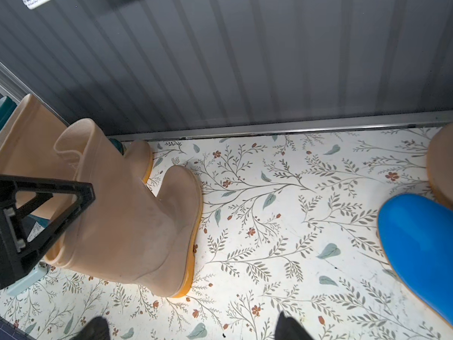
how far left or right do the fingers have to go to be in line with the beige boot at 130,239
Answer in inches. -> left 3.2 in
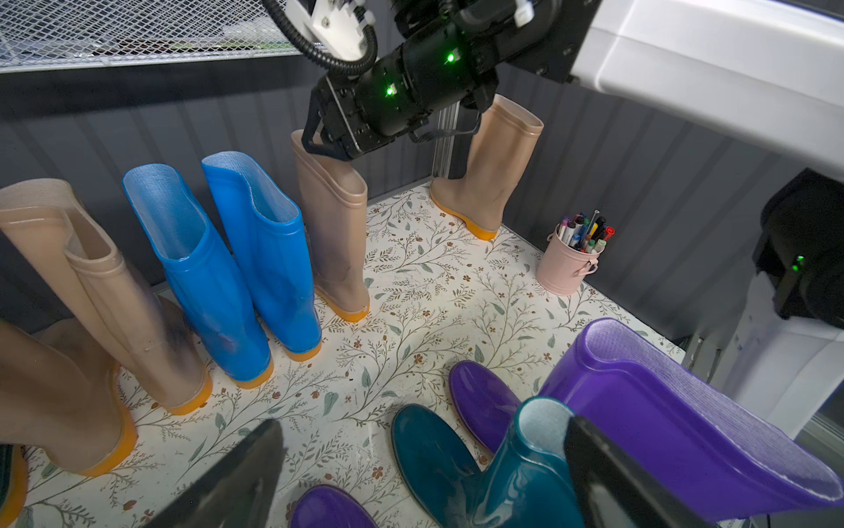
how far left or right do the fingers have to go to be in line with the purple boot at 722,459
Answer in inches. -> right 7.9 in
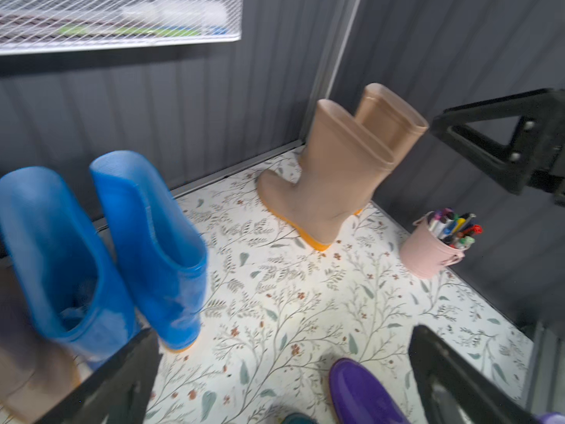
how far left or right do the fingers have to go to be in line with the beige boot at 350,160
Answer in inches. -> right 4.4 in
